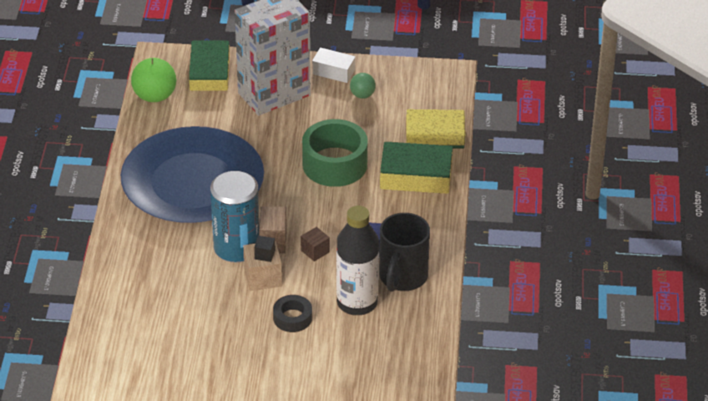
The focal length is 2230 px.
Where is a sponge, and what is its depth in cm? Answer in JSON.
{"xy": [416, 167], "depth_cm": 323.8}
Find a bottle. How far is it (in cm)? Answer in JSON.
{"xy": [357, 264], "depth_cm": 300.4}
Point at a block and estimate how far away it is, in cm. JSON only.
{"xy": [265, 248], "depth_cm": 306.7}
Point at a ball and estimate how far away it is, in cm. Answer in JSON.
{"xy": [362, 85], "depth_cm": 338.1}
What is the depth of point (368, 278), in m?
3.028
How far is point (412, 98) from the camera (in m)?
3.410
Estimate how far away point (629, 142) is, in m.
4.486
